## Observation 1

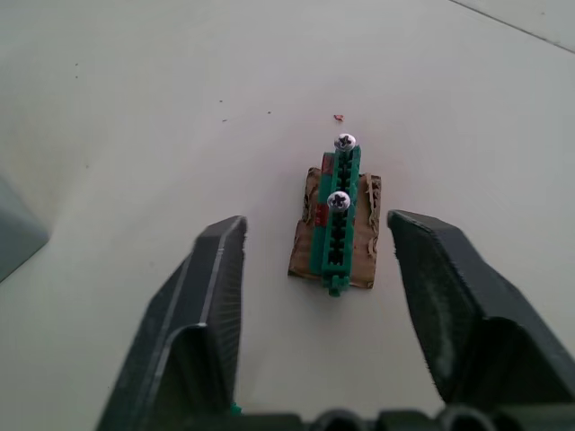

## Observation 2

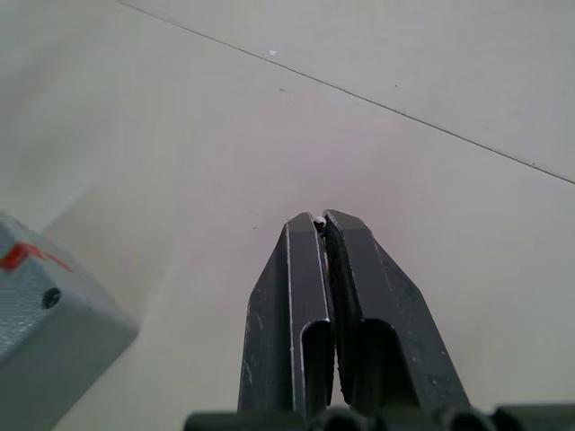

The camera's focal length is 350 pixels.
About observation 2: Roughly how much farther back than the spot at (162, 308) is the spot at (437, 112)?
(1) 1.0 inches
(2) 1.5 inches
2
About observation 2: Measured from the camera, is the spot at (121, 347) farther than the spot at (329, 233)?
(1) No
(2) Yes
2
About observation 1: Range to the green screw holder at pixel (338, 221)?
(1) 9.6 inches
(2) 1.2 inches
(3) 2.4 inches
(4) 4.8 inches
4
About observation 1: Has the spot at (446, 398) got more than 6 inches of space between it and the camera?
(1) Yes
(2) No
2
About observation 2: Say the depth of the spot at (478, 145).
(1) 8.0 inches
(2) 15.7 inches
1
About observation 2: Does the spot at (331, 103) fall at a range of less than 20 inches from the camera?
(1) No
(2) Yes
2
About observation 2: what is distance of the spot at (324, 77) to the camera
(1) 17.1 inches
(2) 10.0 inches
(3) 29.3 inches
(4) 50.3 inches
2
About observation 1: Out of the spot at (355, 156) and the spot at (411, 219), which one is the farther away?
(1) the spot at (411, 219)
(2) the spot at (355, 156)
2
